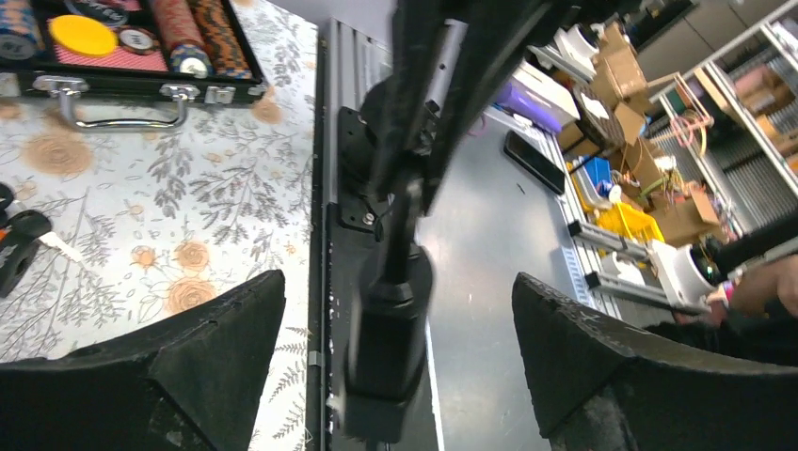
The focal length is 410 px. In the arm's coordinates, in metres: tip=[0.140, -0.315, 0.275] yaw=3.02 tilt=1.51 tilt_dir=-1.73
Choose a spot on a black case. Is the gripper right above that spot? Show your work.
Black case: at (109, 84)
Going straight down, the gripper lands at: (228, 412)
Gap right in the picture ~ -0.183 m
Gap up in the picture ~ 0.259 m
Picture right, in the arm's axes = (cos(yaw), sin(yaw)) = (cos(3.02), sin(3.02)) = (-0.993, 0.121)
Picture up, in the arm's axes = (-sin(yaw), cos(yaw)) = (-0.121, -0.993)
Move = gap right * picture right + gap up * picture up = -0.183 * (-0.993, 0.121) + 0.259 * (-0.121, -0.993) = (0.150, -0.279) m
Goal = tip + move = (0.140, -0.315) + (0.150, -0.279) = (0.290, -0.594) m
Distance to move = sqrt(0.150**2 + (-0.279)**2) = 0.317 m
Lined up (within 0.02 m)? 0.317 >= 0.02, so no
